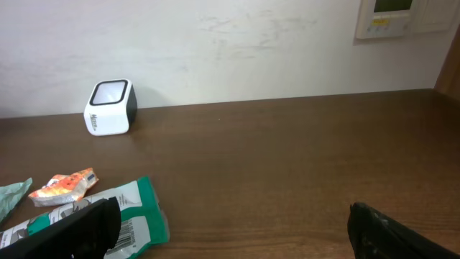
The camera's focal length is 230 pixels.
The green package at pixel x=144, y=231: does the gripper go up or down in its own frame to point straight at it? Move down.
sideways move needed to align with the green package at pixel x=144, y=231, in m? It's 0.10 meters to the left.
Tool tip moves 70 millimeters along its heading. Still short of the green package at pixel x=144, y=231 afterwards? Yes.
